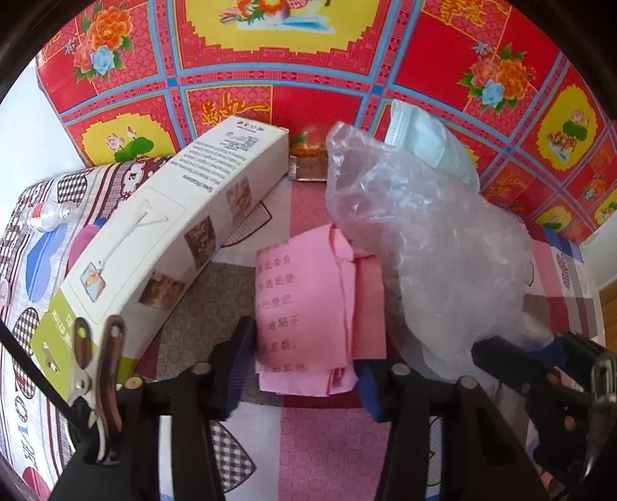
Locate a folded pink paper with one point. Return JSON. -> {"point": [309, 308]}
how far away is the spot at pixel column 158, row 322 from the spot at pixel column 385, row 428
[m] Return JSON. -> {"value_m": 0.141}
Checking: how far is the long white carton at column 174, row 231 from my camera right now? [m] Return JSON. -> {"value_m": 0.101}
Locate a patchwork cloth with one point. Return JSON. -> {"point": [328, 436]}
